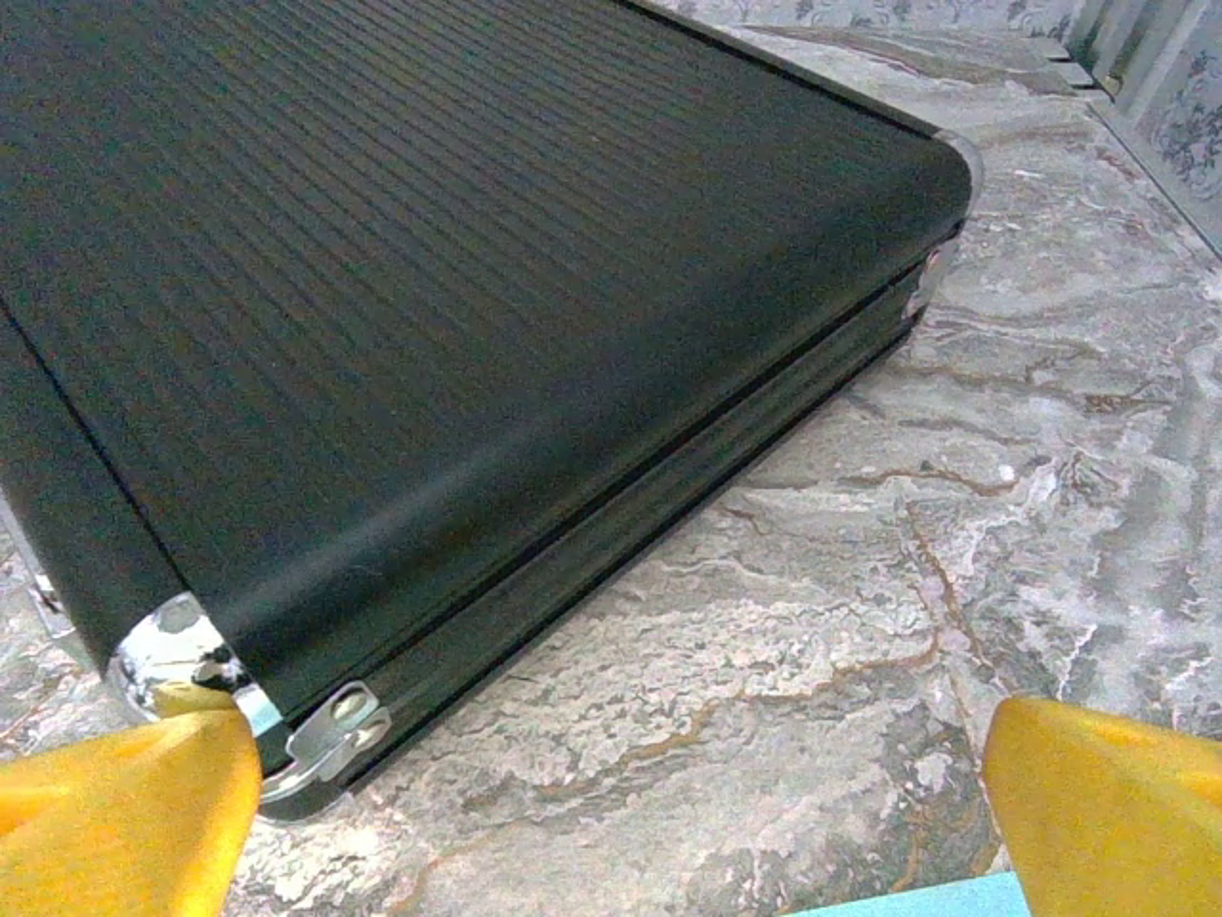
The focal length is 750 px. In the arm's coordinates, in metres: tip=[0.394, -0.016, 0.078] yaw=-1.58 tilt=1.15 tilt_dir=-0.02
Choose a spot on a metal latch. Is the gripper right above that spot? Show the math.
Metal latch: at (335, 723)
Going straight down, the gripper lands at: (616, 859)
Gap right in the image ≈ -0.041 m
Gap up in the image ≈ 0.008 m
Image right, in the arm's axes = (cos(yaw), sin(yaw)) = (cos(-1.58), sin(-1.58)) = (-0.009, -1.000)
Image up, in the arm's axes = (-sin(yaw), cos(yaw)) = (1.000, -0.009)
Move = gap right × image right + gap up × image up = -0.041 × (-0.009, -1.000) + 0.008 × (1.000, -0.009) = (0.008, 0.041) m
Goal = tip + move = (0.394, -0.016) + (0.008, 0.041) = (0.402, 0.025) m
Length of the move = √(0.008² + 0.041²) = 0.042 m
Lined up (within 0.02 m)? 0.042 ≥ 0.02, so no
